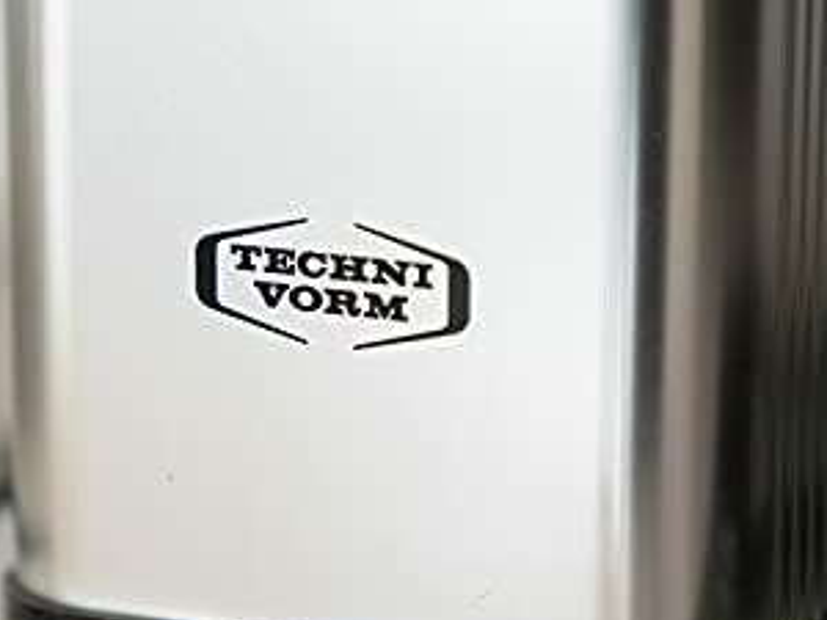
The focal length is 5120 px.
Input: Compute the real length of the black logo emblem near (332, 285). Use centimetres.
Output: From one end to the other, the black logo emblem near (332, 285) is roughly 2.6 centimeters.
